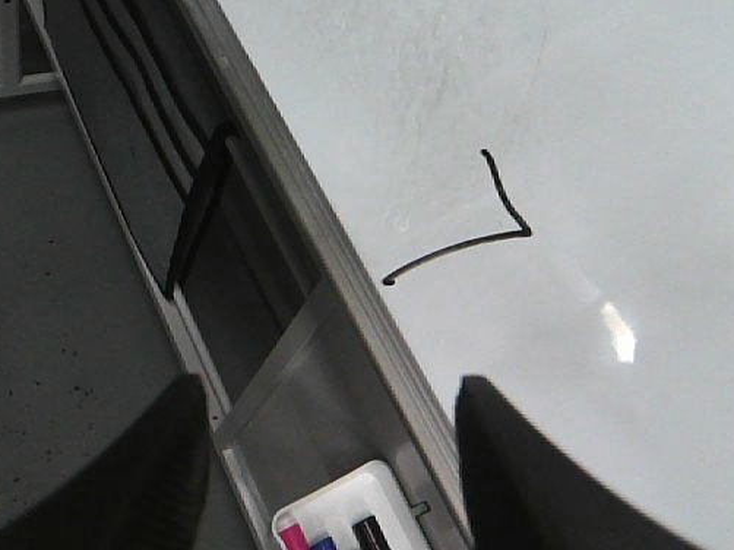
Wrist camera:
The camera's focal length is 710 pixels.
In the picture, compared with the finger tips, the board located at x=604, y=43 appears higher.
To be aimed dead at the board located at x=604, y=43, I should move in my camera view up.
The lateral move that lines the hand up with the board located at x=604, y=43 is 11.8 cm right.
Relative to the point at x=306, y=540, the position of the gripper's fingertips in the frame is higher.
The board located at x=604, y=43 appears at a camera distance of 32.1 cm.
